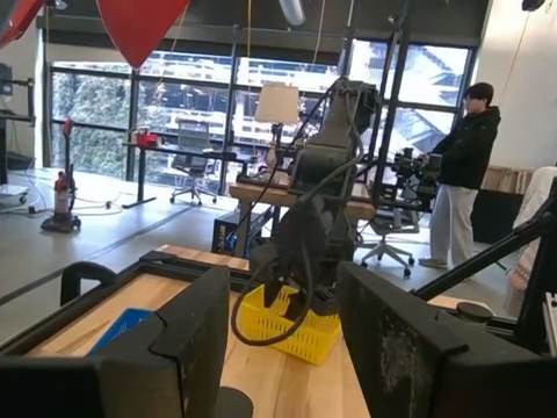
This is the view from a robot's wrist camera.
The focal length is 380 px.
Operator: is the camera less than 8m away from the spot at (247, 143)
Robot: Yes.
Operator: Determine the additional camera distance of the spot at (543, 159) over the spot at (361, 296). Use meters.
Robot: 3.67
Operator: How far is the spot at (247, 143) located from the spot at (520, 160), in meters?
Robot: 2.93
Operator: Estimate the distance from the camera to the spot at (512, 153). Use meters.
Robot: 3.80
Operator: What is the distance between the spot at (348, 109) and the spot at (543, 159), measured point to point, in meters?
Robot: 4.01
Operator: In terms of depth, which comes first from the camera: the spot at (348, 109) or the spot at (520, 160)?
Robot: spot at (348, 109)
